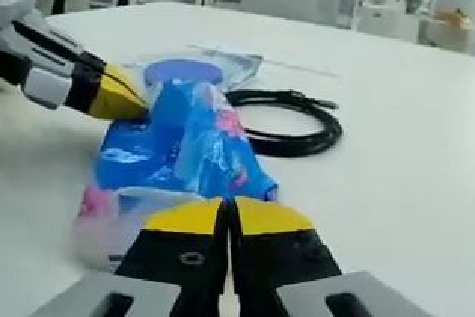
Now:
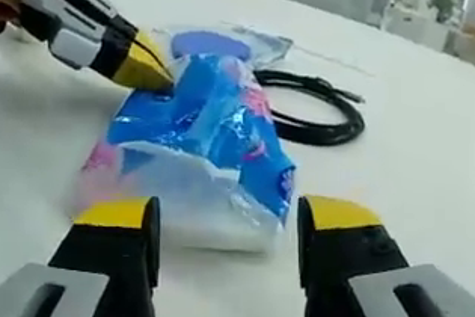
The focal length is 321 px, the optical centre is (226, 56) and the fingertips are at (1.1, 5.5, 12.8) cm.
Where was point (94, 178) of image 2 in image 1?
[87, 221]
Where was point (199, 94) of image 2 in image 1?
[176, 120]
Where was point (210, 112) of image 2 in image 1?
[191, 146]
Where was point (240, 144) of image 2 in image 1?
[224, 175]
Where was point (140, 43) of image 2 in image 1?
[111, 74]
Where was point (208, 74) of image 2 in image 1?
[183, 102]
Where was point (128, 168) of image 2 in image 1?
[125, 210]
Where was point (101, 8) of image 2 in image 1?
[68, 46]
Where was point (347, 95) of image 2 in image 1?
[322, 103]
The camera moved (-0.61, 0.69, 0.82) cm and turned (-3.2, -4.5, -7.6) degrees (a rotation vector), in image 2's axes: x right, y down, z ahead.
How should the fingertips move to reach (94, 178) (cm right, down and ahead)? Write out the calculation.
In image 1: (87, 221)
Lens distortion: too large to triangulate
Depth ≈ 14.0 cm
Right of the camera ≈ -6.5 cm
Down from the camera ≈ 6.0 cm
Offset = (right, down, depth) − fingertips = (-6.5, 6.0, 14.0) − (1.1, 5.5, 12.8) = (-7.6, 0.5, 1.2) cm
Between the fingers? no
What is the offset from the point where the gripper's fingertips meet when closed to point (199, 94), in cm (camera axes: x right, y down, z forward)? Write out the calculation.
In image 1: (176, 120)
Lens distortion: small
With the camera's turn undone = (176, 120) rotated by (3.2, 4.5, 7.6) degrees = (195, 96)
Shift in x = 195 − 199 = -4 px, too small to triangulate
Depth ≈ 19.3 cm
Right of the camera = (x − centre x) × depth / focal length = (199 − 226) × 19.3 / 321 = -1.6 cm
Down from the camera = (y − centre y) × depth / focal length = (94 − 56) × 19.3 / 321 = 2.3 cm
Offset = (right, down, depth) − fingertips = (-1.6, 2.3, 19.3) − (1.1, 5.5, 12.8) = (-2.7, -3.2, 6.5) cm
Between the fingers? no
